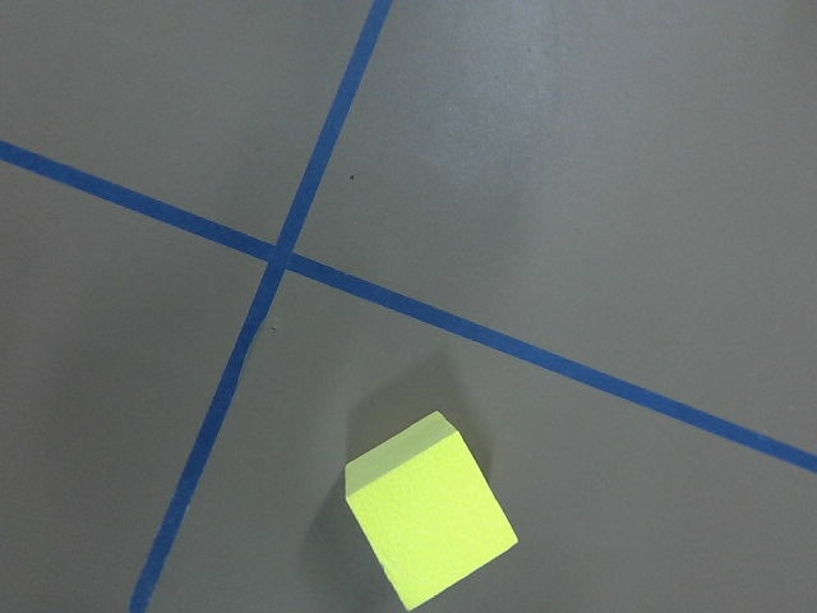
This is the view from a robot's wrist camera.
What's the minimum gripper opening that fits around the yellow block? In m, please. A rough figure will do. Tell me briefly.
Something like 0.06 meters.
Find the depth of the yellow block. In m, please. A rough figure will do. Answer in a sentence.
I'd estimate 0.26 meters.
